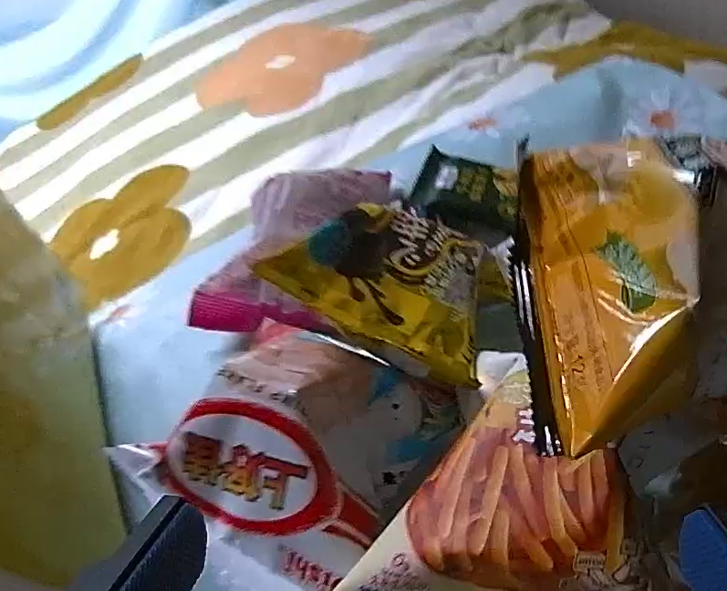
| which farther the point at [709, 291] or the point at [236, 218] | The point at [236, 218]. |
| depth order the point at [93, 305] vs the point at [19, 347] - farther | The point at [93, 305]. |
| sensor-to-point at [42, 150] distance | 94.2 cm. |
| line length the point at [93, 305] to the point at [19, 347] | 46.5 cm. |
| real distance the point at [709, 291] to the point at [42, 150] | 113.0 cm. |
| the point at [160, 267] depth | 65.7 cm. |
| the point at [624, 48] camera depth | 61.8 cm. |
